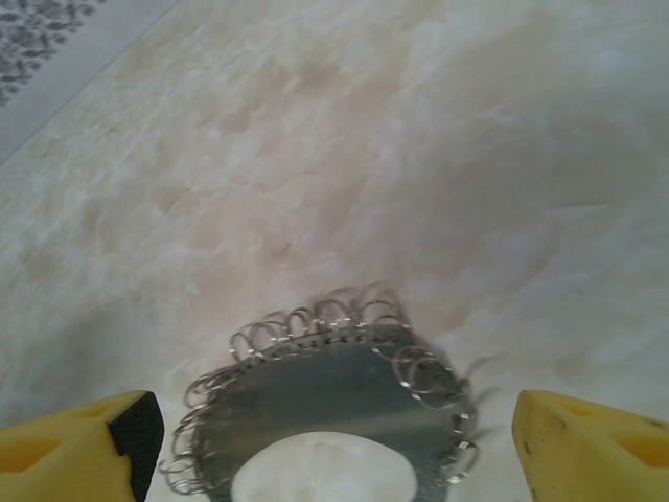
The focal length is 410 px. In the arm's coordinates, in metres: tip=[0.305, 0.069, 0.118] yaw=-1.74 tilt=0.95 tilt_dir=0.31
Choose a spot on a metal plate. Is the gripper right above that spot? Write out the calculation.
Metal plate: at (338, 389)
Going straight down, the gripper lands at: (471, 408)
Gap right in the image: about -0.068 m
Gap up in the image: about 0.010 m
Image right, in the arm's axes = (cos(yaw), sin(yaw)) = (cos(-1.74), sin(-1.74)) = (-0.168, -0.986)
Image up, in the arm's axes = (-sin(yaw), cos(yaw)) = (0.986, -0.168)
Move = gap right * image right + gap up * image up = -0.068 * (-0.168, -0.986) + 0.010 * (0.986, -0.168) = (0.021, 0.065) m
Target = tip + move = (0.305, 0.069) + (0.021, 0.065) = (0.326, 0.134) m
Length of the move = sqrt(0.021^2 + 0.065^2) = 0.068 m
Lined up (within 0.02 m)? 0.068 >= 0.02, so no
